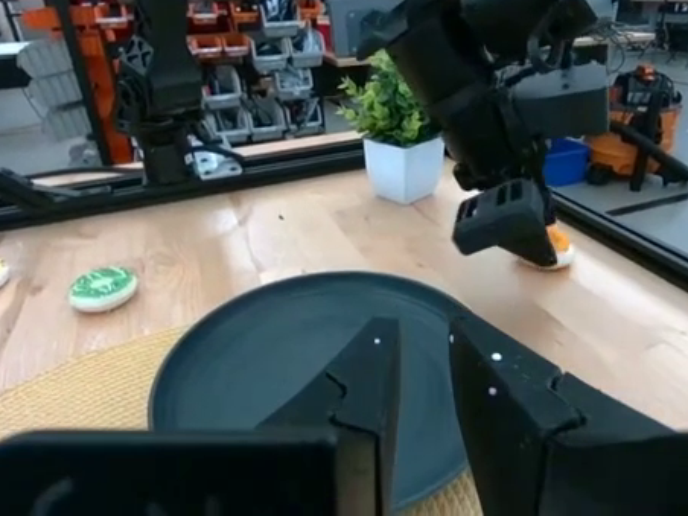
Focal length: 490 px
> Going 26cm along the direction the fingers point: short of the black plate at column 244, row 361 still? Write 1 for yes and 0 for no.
0
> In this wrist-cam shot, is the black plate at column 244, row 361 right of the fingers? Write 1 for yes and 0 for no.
0
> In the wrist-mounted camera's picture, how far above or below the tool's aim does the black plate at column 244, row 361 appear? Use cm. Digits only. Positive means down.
12.2
